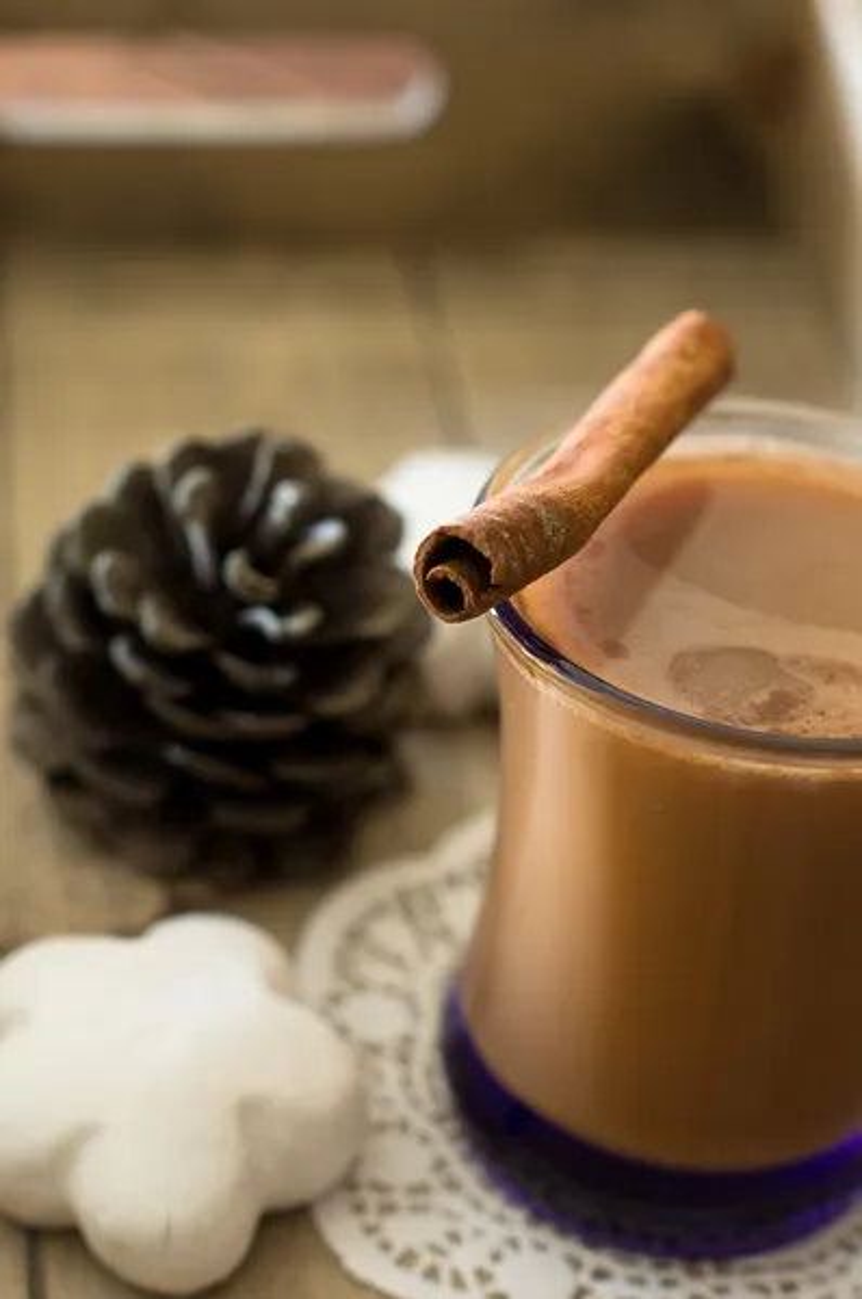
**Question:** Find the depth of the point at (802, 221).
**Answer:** Roughly 0.652 m.

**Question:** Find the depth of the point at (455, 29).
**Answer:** Roughly 0.623 m.

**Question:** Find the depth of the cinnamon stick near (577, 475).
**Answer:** Roughly 0.394 m.

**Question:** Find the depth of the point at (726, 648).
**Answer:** Roughly 0.396 m.

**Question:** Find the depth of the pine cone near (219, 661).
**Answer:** Roughly 0.456 m.

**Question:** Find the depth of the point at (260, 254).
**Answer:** Roughly 0.646 m.

